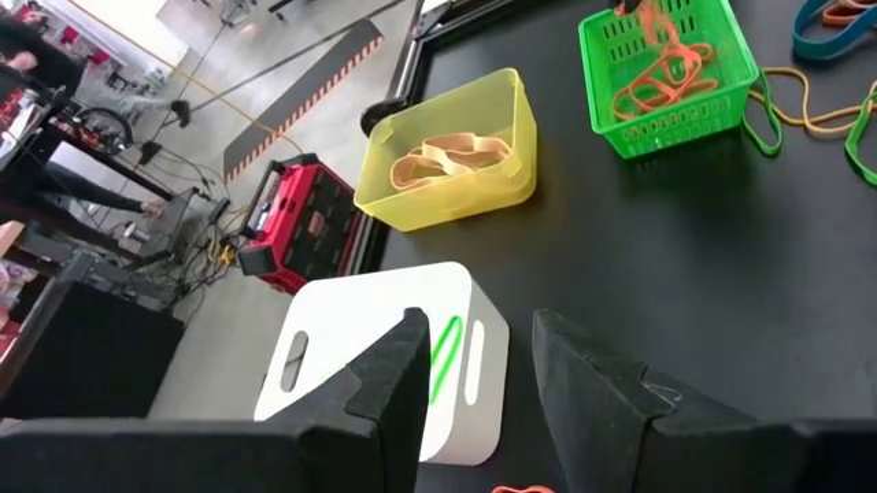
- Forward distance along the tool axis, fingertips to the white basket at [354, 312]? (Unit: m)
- 0.280 m
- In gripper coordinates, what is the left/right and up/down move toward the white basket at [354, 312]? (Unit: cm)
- 9.5 cm left / 14.5 cm down
